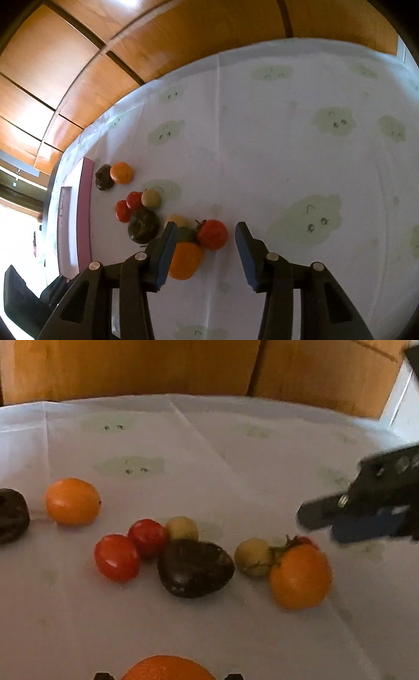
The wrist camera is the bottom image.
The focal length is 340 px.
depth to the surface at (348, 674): 18cm
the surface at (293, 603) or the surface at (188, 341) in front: The surface at (293, 603)
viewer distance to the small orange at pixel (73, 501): 22cm
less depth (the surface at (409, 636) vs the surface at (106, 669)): The surface at (106, 669)
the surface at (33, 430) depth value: 33cm
